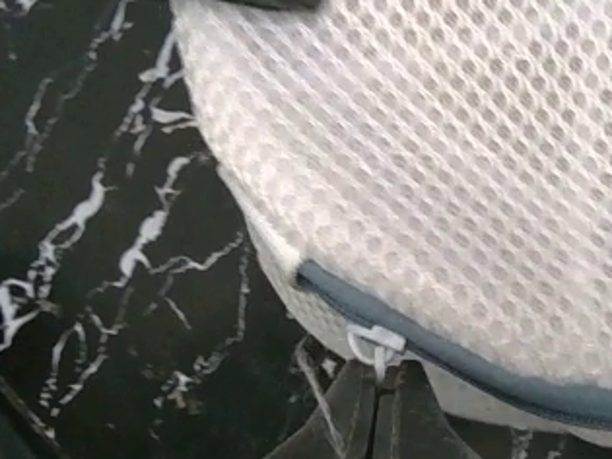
(1) What's the distance between the spot at 412,37 and the spot at 395,174? Measure in mm. Just the number.
Solution: 25
(2) Out of the spot at 412,37 and the spot at 261,331, which one is the farther away?
Solution: spot at 261,331
(3) Which of the two, the spot at 269,176 or the spot at 144,386, is further from the camera?
Solution: spot at 144,386
(4) Estimate the camera's range to the spot at 395,174. Measure in mm. Just the number.
Solution: 146
(5) How far is the spot at 160,51 from where the picture was taken? Measure in mm. Just the number.
Solution: 368
(6) How far into the scene is the spot at 449,205, counting from the camera? Measure in mm. Just the number.
Solution: 145
